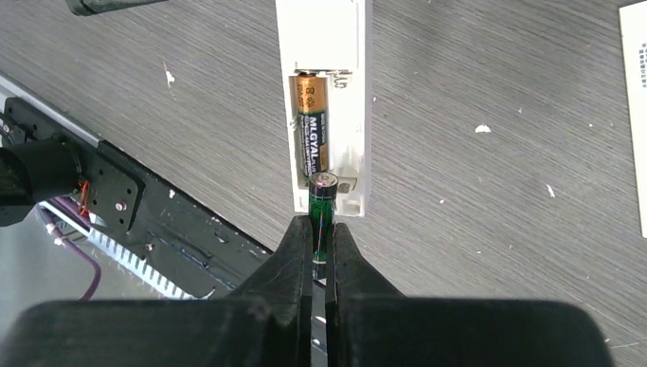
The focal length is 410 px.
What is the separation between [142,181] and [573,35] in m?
0.400

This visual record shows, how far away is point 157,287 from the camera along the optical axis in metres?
0.465

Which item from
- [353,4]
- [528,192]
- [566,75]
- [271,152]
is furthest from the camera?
[271,152]

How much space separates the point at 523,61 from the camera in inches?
10.68

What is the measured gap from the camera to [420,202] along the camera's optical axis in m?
0.326

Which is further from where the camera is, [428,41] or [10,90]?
[10,90]

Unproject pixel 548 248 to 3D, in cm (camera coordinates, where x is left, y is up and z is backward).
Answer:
(-16.6, -4.8, -29.9)

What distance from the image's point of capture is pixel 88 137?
0.444 meters

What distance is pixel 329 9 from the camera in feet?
0.418

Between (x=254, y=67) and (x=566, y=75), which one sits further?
(x=254, y=67)

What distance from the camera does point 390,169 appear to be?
32.8 centimetres

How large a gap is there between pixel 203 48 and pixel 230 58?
0.029 metres

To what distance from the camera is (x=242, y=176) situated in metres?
0.384

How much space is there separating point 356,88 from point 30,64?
0.461 meters

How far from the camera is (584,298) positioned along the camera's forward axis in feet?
0.978

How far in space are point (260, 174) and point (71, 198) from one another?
259 mm

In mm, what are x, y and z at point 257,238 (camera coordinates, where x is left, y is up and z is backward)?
(64, -53, -397)

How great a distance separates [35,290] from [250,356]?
2.173 ft

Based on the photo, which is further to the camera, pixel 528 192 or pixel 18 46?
pixel 18 46

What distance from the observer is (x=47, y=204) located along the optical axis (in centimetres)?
50.1

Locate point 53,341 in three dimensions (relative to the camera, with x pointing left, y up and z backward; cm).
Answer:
(2.1, -1.2, -3.2)

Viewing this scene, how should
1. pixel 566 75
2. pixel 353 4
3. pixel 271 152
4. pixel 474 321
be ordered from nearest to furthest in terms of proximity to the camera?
pixel 474 321 → pixel 353 4 → pixel 566 75 → pixel 271 152

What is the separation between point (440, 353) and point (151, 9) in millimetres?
414
